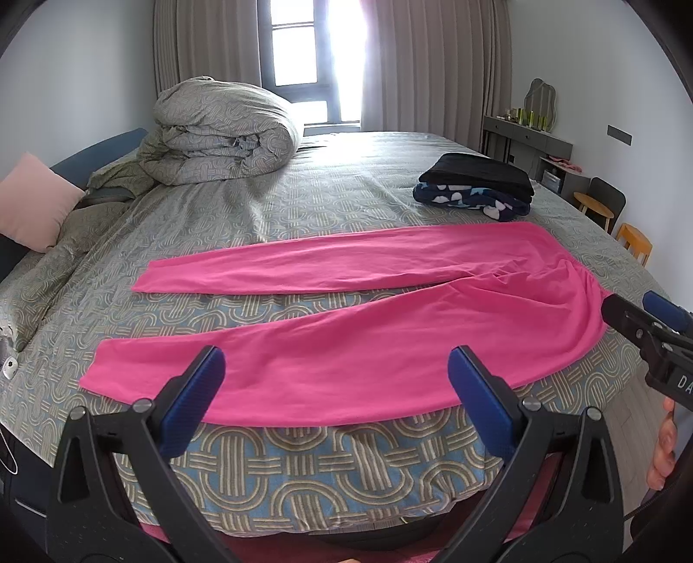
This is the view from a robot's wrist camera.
**Which of the spot at (162, 271) and the spot at (418, 366) is the camera farther from?**
the spot at (162, 271)

**Depth-wise, which is further back, the spot at (356, 414) or the spot at (535, 114)?**
the spot at (535, 114)

**Pick the farther one: the spot at (175, 244) or the spot at (140, 298).**
the spot at (175, 244)

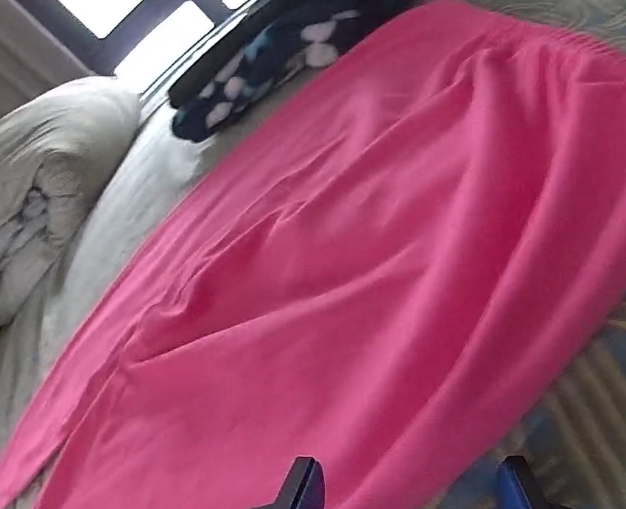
**Which of the spot at (374, 278) and the spot at (377, 177) is the camera farther from?**
the spot at (377, 177)

**Depth-wise, which is further back, the spot at (136, 22) or the spot at (571, 482)?**
the spot at (136, 22)

**Pick the farther one: the spot at (484, 467) or the spot at (241, 139).**
the spot at (241, 139)

